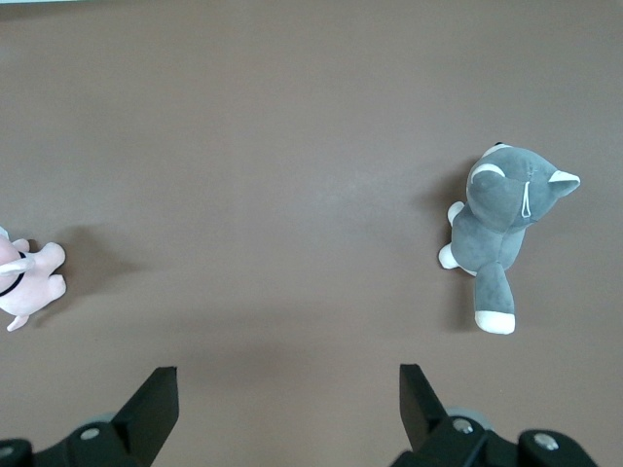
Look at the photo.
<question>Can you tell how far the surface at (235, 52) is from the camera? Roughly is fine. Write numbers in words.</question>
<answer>Sixty-four centimetres</answer>
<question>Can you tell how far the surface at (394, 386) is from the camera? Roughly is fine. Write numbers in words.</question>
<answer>Sixty-three centimetres</answer>
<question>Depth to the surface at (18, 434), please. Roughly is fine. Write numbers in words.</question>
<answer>Sixty-three centimetres</answer>
